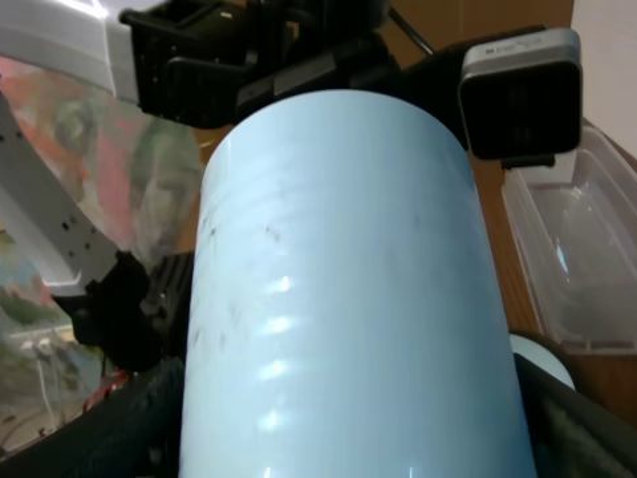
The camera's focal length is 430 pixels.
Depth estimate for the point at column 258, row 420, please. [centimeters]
About 6.6 cm
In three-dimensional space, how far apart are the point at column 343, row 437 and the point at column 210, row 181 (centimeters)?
About 6.2 cm
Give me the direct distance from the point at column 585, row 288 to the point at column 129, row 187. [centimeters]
About 100.2 cm
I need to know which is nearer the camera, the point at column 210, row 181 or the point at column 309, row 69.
The point at column 210, row 181
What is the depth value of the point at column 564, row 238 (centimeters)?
About 58.5 cm
